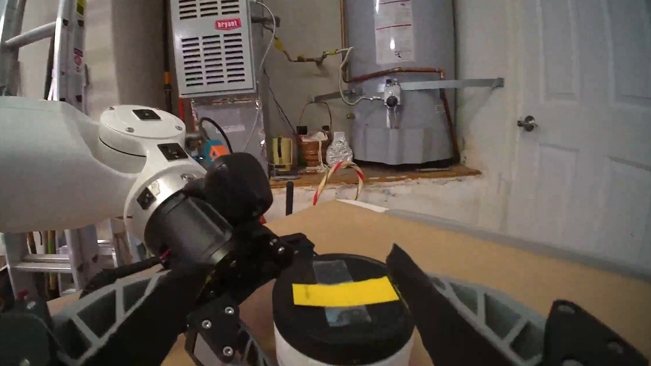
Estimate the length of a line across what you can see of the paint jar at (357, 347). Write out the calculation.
Actual size ≈ 6.1 cm
Edge pixels: (276, 355), (412, 343)
Apparent size = √((412 − 276)² + (355 − 343)²) = 137 px
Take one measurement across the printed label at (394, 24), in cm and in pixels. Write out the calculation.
Actual size ≈ 18.8 cm
Edge pixels: (374, 25), (412, 24)
Apparent size = √((412 − 374)² + (25 − 24)²) = 38 px
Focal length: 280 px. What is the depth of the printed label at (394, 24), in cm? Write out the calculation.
Depth = focal length × actual size / apparent size = 280 × 18.8 / 38 = 138.5 cm
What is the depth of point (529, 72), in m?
1.040
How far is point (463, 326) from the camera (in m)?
0.067
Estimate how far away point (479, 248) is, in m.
0.321
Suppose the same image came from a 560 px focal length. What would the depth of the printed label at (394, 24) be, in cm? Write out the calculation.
Depth = focal length × actual size / apparent size = 560 × 18.8 / 38 = 277.1 cm
